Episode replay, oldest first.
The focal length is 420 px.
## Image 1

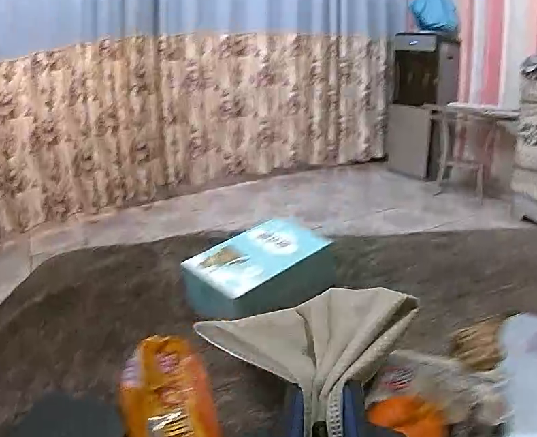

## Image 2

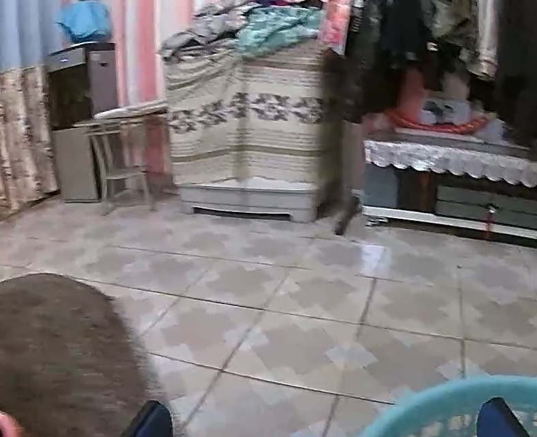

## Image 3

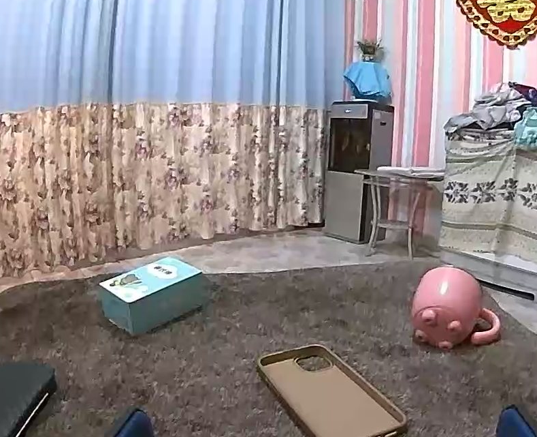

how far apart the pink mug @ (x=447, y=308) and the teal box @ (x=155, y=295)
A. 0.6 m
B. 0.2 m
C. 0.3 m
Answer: C
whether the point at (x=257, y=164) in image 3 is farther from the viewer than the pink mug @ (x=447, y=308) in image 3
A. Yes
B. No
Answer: A
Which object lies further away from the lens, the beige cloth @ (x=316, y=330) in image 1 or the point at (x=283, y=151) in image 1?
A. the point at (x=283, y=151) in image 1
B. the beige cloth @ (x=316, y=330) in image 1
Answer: A
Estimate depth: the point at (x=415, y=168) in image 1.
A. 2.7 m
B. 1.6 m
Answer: A
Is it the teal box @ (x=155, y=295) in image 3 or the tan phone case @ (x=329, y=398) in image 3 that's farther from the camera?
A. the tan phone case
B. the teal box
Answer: B
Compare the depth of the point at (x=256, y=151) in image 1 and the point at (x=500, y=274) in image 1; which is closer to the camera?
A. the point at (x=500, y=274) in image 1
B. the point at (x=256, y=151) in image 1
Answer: A
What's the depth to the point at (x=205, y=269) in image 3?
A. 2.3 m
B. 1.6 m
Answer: A
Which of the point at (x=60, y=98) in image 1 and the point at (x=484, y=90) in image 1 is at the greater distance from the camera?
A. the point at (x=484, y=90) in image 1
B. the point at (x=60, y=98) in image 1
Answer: A
